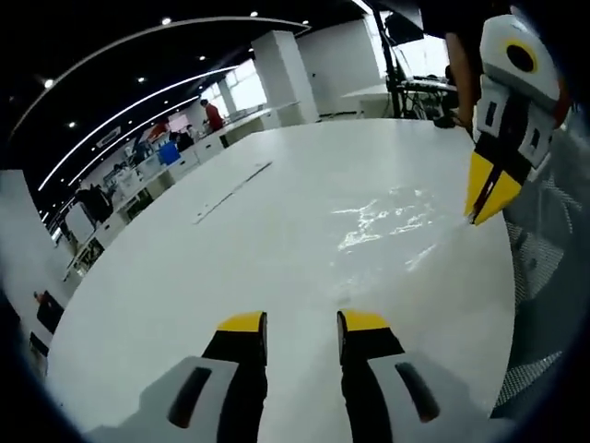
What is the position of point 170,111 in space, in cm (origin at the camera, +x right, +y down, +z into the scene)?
(-447.3, -383.5, 480.3)

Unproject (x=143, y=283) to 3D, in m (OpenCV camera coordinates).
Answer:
(-0.335, 0.131, 0.302)

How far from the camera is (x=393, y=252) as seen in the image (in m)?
0.21

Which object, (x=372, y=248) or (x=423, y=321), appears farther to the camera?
(x=372, y=248)

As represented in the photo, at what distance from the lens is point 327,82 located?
13.347ft

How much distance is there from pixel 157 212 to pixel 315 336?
2.422 feet

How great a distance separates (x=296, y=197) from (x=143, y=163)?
7.767 ft

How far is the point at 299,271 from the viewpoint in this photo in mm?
235

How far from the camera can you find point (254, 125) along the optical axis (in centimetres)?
303.2

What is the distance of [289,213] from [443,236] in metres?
0.24

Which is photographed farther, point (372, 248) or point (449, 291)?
point (372, 248)

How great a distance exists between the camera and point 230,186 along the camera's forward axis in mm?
522

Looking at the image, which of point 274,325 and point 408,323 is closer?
point 408,323

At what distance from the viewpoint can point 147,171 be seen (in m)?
1.76

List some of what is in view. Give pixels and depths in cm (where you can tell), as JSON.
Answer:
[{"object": "chair", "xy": [548, 277]}, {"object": "long thin strip", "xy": [259, 171], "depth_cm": 55.1}, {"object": "white table", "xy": [184, 277], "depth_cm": 28.4}, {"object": "clear plastic zip bag", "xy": [387, 220]}]

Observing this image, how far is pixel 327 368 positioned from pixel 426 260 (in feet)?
0.52

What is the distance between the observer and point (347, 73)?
3.65m

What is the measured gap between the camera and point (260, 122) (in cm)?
294.2
